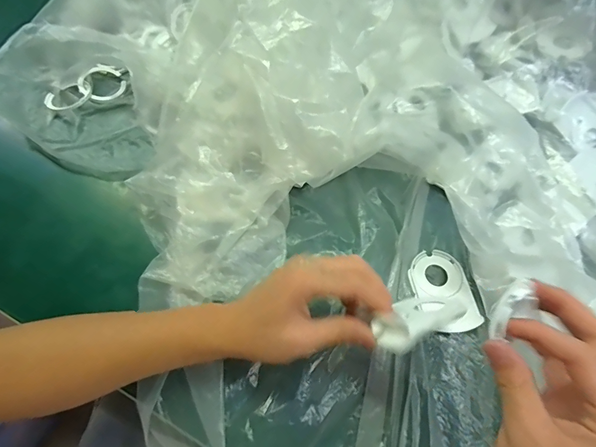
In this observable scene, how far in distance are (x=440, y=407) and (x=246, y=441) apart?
0.173 meters

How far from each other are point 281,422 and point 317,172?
20.9 cm

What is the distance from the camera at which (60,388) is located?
27.4cm

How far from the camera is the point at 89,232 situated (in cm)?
37.4

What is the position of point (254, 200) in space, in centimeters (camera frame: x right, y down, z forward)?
(-4.1, -2.2, 34.4)

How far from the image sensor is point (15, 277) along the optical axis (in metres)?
0.352

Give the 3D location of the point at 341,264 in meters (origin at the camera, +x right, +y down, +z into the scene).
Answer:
(0.033, 0.030, 0.268)

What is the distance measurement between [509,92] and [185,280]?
15.77 inches

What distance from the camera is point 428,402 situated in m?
0.316

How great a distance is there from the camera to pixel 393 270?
1.177 ft

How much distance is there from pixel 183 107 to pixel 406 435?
1.219ft

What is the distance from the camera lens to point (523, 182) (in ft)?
0.927

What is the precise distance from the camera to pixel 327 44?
0.943ft

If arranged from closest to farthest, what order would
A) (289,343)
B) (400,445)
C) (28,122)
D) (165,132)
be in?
(289,343) → (400,445) → (165,132) → (28,122)

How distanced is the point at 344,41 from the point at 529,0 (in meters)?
0.311

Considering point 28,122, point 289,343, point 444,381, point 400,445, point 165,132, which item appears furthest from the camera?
point 28,122

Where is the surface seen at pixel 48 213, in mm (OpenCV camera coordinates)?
(-257, -11, 381)

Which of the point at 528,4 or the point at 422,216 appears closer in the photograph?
the point at 422,216

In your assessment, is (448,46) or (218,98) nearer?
(218,98)

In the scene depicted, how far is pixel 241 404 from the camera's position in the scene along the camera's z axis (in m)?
0.312

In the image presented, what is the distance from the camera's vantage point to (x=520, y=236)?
1.175 ft

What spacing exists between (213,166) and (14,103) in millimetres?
256
